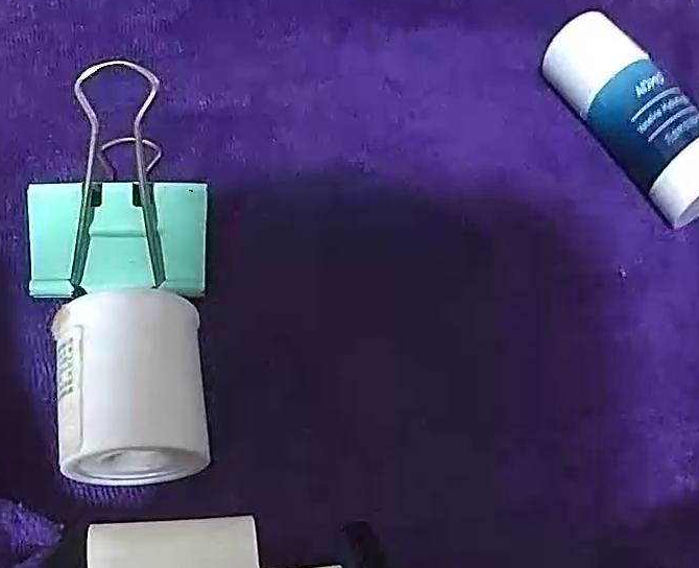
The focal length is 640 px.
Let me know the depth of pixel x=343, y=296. Approx. 158 mm.
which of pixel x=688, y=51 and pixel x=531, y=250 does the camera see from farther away Pixel x=688, y=51.
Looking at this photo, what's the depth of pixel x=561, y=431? Approx. 153 mm.
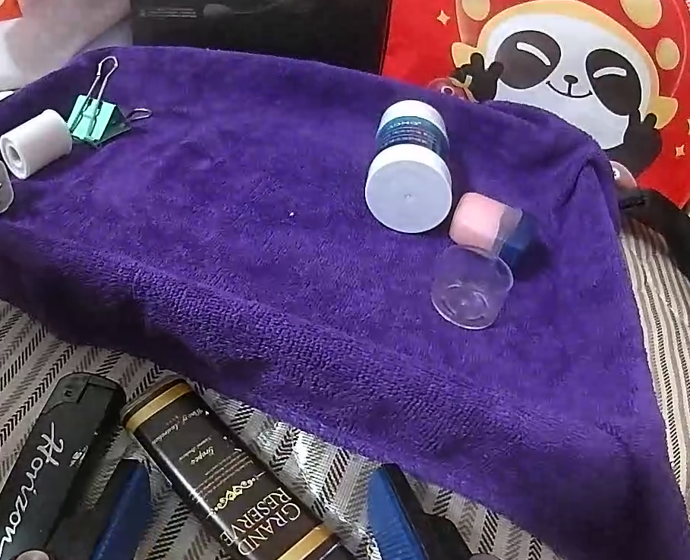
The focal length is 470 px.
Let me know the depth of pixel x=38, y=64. Approx. 310 mm.
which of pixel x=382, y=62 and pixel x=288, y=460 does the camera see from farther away Pixel x=382, y=62.
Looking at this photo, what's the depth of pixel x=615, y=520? Approx. 95 mm.
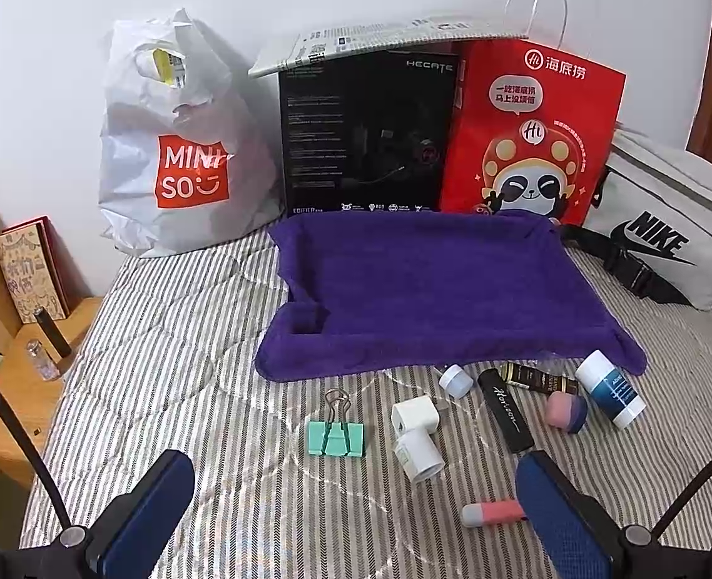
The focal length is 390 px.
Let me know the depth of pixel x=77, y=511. Approx. 212 mm.
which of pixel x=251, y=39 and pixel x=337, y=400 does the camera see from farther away Pixel x=251, y=39.
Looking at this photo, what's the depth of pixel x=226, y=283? Approx. 425 mm.
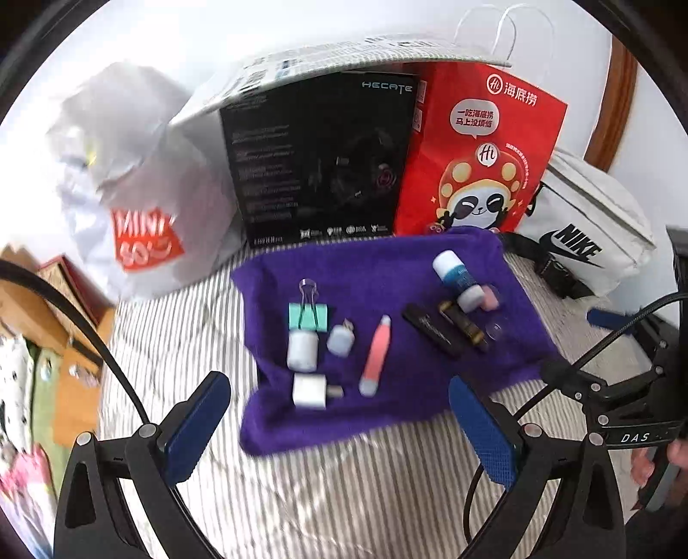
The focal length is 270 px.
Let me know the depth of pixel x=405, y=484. Approx. 197 mm.
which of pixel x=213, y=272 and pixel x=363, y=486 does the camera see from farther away Pixel x=213, y=272.
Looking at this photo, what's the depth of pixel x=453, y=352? Approx. 262 mm.
